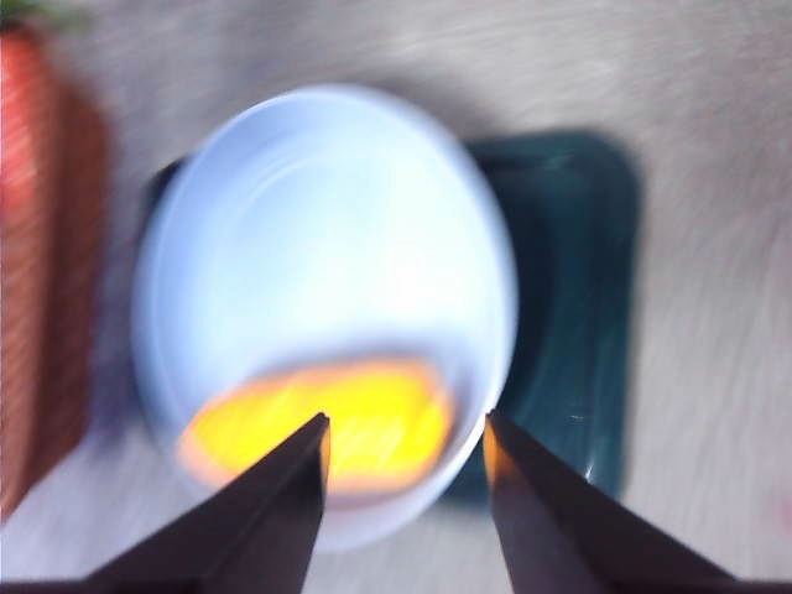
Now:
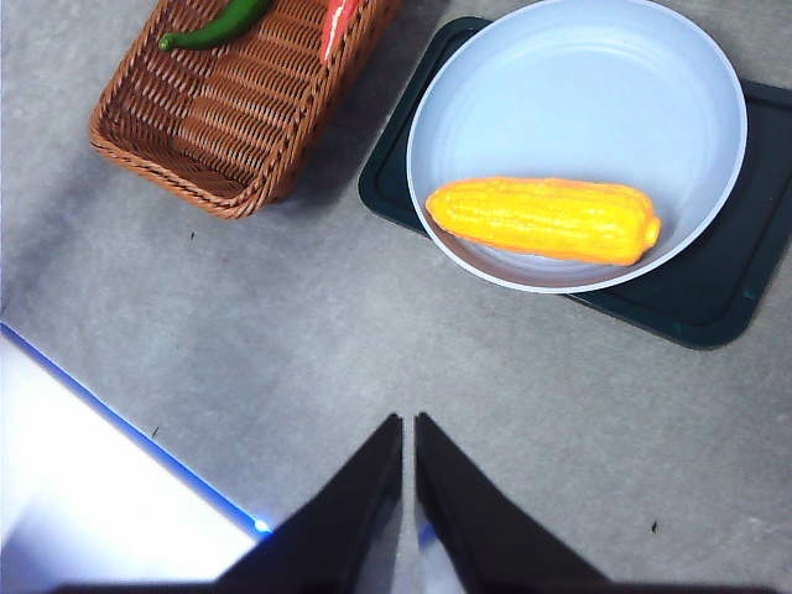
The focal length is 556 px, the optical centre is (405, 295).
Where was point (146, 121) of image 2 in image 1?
out of view
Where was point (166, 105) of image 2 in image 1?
out of view
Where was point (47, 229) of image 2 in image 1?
out of view
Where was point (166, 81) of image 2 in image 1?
out of view
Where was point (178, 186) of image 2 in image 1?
out of view
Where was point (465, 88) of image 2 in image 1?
[190, 264]
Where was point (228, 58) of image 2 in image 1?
out of view
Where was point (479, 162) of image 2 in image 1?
[242, 348]
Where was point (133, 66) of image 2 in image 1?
out of view
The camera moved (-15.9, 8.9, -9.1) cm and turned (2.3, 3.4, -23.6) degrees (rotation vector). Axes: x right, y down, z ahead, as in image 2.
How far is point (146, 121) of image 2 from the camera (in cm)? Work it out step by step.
In image 1: out of view, so can't triangulate
Depth ~ 46.1 cm
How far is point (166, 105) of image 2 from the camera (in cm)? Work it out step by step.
In image 1: out of view, so can't triangulate
Depth ~ 46.9 cm
